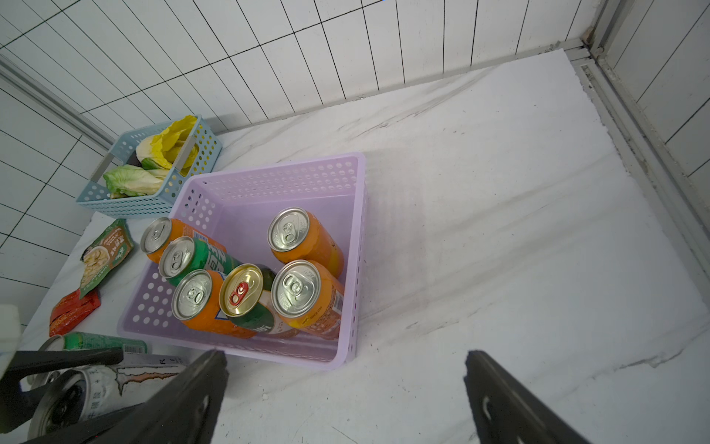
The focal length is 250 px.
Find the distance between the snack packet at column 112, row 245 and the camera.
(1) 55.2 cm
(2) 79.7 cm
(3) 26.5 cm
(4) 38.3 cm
1

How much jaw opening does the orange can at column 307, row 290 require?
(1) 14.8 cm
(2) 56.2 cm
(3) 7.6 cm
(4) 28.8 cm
3

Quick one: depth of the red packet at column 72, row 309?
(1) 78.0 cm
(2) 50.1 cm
2

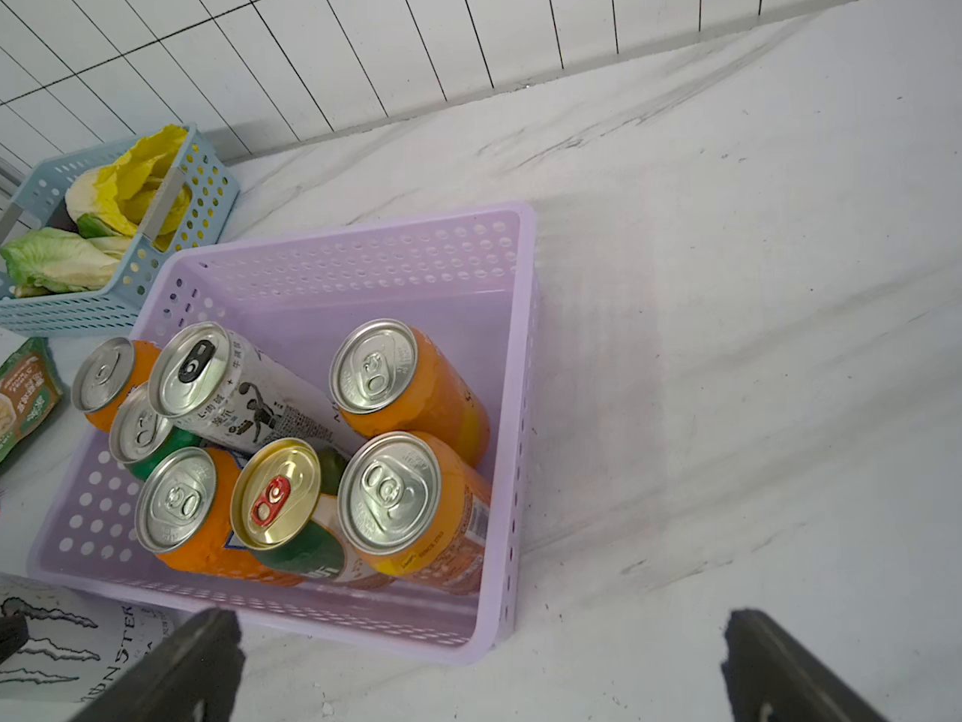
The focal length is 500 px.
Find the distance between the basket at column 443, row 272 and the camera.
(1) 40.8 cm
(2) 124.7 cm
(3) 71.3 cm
1

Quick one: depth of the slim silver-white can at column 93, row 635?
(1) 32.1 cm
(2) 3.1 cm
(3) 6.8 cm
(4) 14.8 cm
1

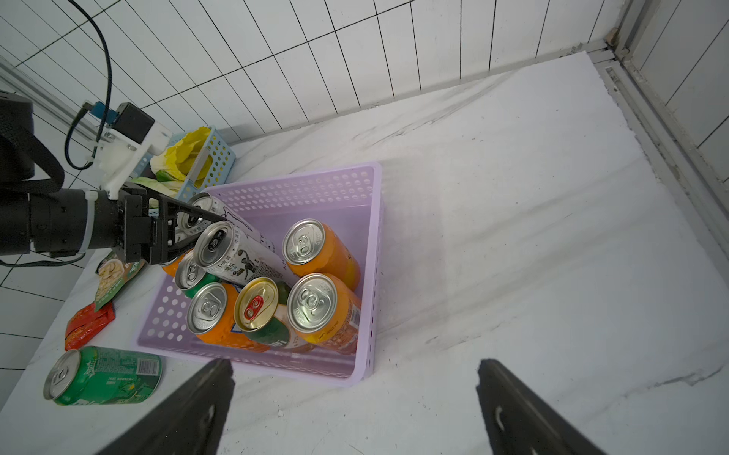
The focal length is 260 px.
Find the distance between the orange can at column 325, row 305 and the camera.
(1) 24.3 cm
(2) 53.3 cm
1

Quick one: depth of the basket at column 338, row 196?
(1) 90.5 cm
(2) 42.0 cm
2

